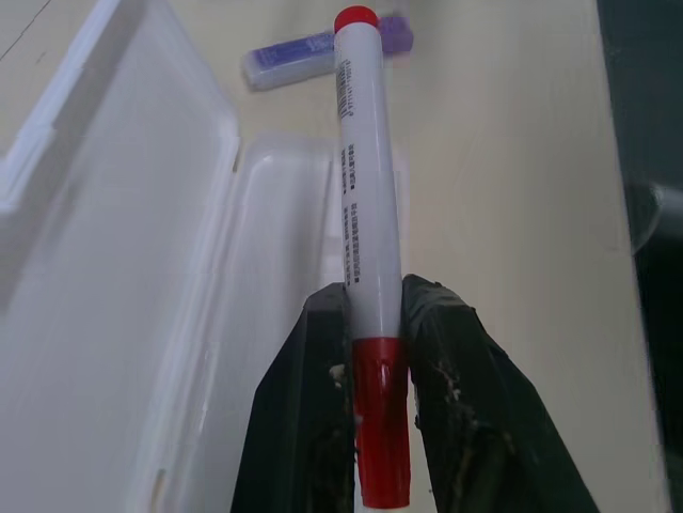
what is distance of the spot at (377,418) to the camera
Looks like 8 centimetres.

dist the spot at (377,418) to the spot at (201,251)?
Estimated: 14 centimetres.

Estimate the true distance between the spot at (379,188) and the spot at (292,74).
Roughly 19 centimetres.

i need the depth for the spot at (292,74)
Looks like 26 centimetres.

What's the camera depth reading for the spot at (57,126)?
Roughly 12 centimetres.

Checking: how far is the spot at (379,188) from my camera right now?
Approximately 10 centimetres.

